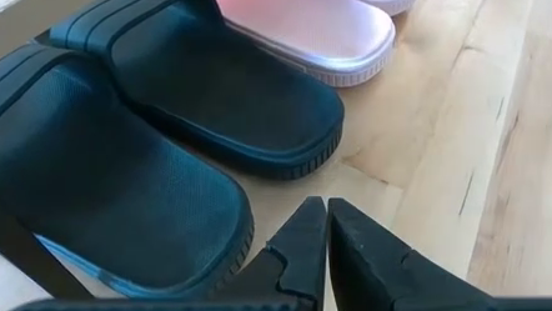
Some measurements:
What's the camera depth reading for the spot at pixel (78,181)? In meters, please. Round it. About 0.23 m
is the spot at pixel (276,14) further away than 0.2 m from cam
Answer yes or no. Yes
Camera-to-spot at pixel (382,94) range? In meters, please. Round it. About 0.30 m
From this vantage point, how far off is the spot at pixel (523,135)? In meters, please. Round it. About 0.28 m
